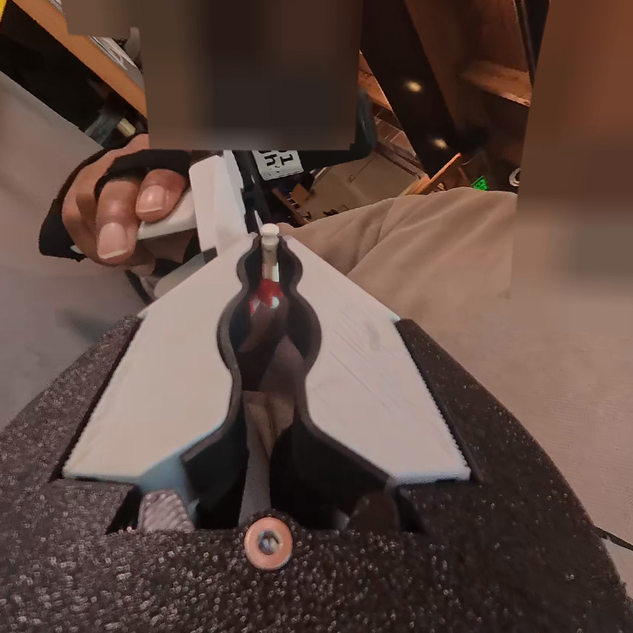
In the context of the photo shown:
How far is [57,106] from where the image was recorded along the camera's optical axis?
60.3cm

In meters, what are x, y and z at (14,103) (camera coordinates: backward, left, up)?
(-0.445, 0.369, 0.262)

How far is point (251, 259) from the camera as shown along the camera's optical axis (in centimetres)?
12.0

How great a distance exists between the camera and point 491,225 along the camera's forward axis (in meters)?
0.38

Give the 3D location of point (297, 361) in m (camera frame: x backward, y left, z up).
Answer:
(-0.379, 0.020, -0.038)

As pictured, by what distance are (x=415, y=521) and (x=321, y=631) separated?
21 millimetres

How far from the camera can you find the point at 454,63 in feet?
14.50

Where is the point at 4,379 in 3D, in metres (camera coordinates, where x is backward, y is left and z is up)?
(-0.193, 0.156, -0.030)

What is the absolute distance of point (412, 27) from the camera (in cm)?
388.5

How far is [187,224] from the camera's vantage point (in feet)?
0.54

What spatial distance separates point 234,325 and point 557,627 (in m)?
0.07

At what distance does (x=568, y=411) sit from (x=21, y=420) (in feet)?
0.94

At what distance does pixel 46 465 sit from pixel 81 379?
0.02m

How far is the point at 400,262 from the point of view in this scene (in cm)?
38.2

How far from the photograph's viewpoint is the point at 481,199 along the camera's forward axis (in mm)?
399

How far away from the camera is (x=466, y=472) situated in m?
0.07
